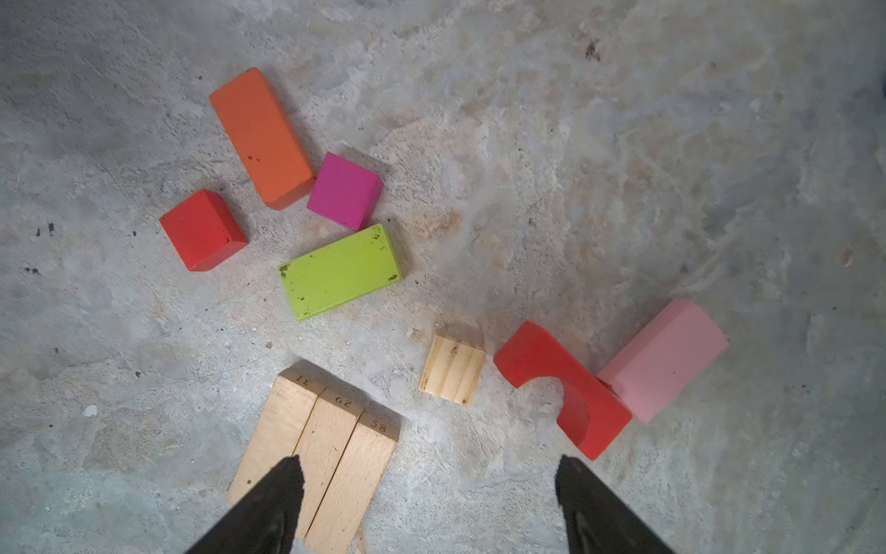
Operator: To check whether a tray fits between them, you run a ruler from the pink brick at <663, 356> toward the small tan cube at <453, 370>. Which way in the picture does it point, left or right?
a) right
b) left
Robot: b
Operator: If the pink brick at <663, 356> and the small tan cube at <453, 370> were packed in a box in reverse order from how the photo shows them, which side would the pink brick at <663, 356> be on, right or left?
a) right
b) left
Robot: b
